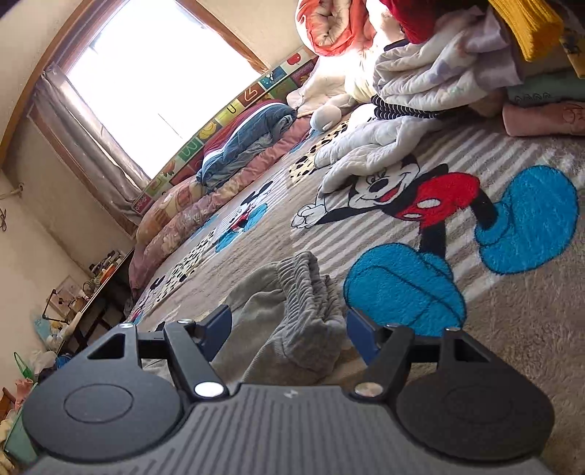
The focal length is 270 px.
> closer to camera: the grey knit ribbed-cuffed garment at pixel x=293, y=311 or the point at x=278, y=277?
It's the grey knit ribbed-cuffed garment at pixel x=293, y=311.
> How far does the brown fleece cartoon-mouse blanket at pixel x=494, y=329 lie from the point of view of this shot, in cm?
Maybe 11.5 centimeters.
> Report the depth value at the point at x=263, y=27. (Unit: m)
Roughly 1.309 meters.
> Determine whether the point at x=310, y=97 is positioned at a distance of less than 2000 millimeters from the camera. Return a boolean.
True
